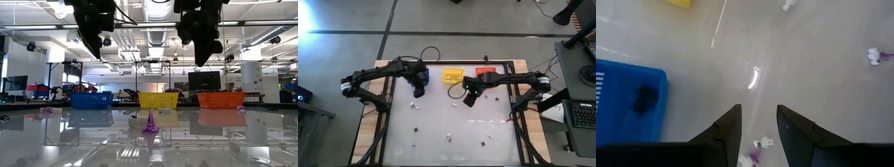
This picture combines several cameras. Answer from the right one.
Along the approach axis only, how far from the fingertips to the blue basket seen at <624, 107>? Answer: 10.9 cm
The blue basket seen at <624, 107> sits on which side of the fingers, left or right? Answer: left
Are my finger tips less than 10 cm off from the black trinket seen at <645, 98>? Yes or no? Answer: no
